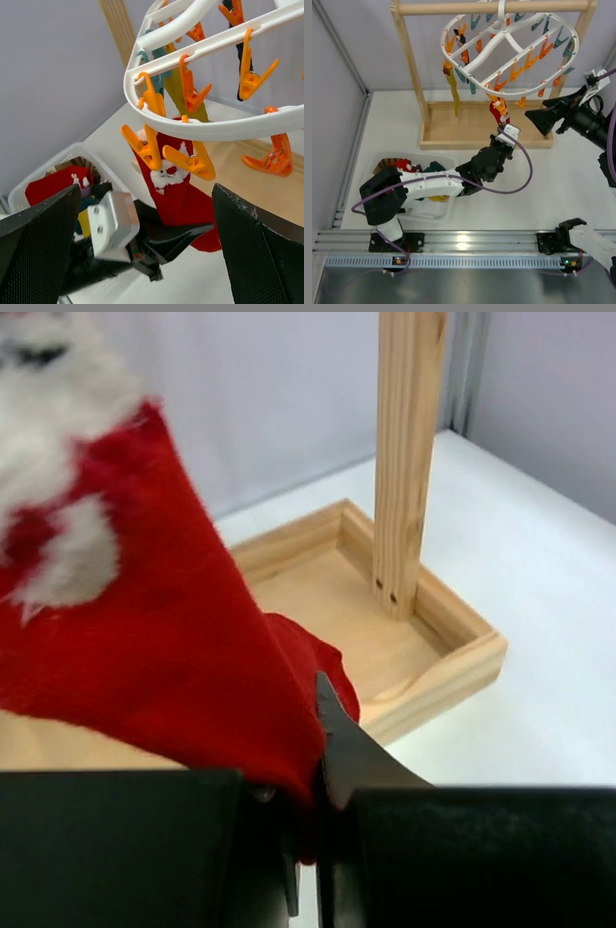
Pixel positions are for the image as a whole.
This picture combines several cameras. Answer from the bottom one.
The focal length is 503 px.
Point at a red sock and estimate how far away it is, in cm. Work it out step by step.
Position in the image: (167, 658)
Endpoints: (58, 720), (155, 404)
Span in pixels = √((155 − 58)² + (720 − 404)²) = 331 px
Real span ≈ 4.3 cm
Distance from the camera = focal length × real span ÷ span in pixels = 503 × 4.3 ÷ 331 = 6.5 cm
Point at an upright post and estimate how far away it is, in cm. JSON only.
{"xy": [409, 453], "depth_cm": 34.8}
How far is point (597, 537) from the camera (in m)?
0.54
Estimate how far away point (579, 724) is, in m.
0.39
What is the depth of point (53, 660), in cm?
6.4
